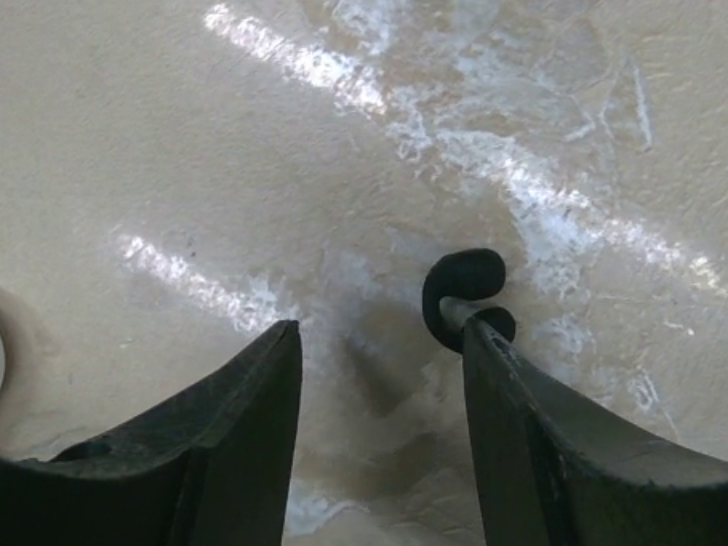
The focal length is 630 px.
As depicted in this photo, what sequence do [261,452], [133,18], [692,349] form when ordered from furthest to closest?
1. [133,18]
2. [692,349]
3. [261,452]

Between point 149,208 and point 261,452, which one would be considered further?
point 149,208

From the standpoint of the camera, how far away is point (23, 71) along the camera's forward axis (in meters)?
0.183

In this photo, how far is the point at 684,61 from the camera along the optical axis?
5.92 inches

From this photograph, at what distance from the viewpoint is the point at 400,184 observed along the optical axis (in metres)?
0.165

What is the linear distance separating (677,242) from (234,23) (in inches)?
5.10

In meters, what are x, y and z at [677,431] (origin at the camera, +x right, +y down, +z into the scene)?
(0.079, 0.040, 0.155)

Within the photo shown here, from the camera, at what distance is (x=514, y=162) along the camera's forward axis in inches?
6.26

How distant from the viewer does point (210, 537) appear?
0.244ft

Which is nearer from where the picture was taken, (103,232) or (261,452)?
(261,452)

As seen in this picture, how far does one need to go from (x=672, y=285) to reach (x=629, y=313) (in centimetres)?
1.2

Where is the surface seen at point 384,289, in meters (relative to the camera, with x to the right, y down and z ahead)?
(0.006, 0.004, 0.167)

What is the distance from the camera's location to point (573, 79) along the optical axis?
155mm

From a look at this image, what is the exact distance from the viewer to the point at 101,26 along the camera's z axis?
17.8cm

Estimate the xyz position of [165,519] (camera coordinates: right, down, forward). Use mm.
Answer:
(-19, 23, 60)

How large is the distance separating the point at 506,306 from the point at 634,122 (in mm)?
56

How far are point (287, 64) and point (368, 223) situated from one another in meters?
0.048

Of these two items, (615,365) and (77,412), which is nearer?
(615,365)

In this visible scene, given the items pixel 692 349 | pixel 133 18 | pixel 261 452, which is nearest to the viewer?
pixel 261 452

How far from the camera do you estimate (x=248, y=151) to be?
172mm

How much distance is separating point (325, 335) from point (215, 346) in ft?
0.104

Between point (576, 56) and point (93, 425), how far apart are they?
0.548 feet

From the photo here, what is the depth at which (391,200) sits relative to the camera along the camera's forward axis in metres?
0.165
